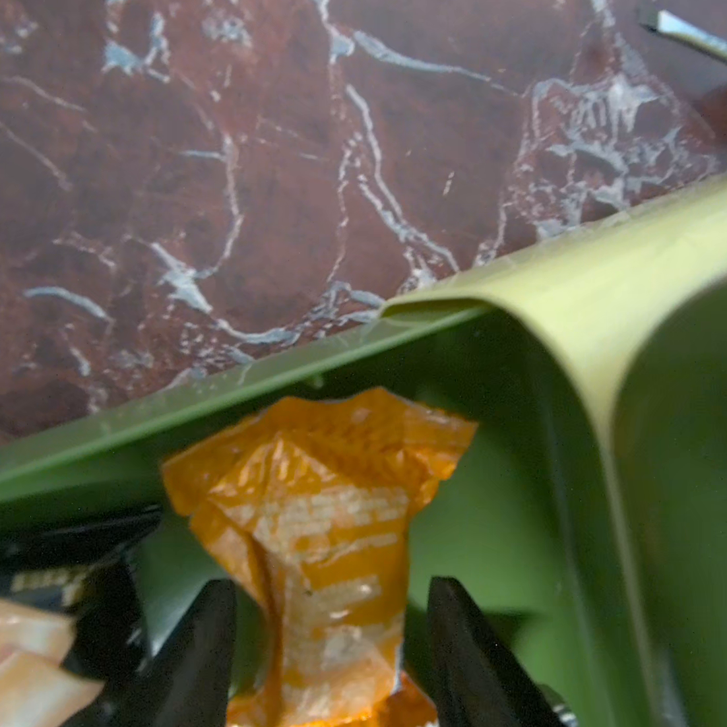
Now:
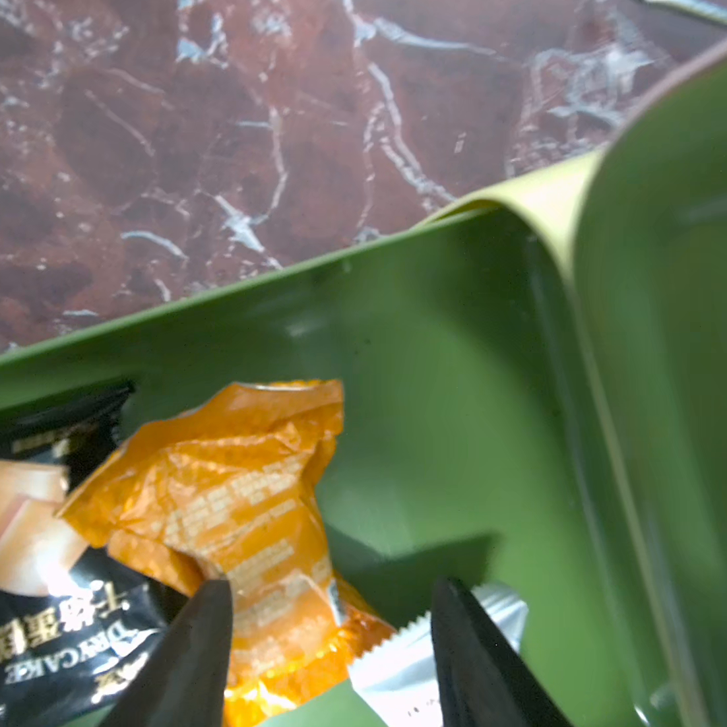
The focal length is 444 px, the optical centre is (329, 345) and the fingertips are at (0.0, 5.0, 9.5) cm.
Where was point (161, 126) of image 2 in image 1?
[81, 153]
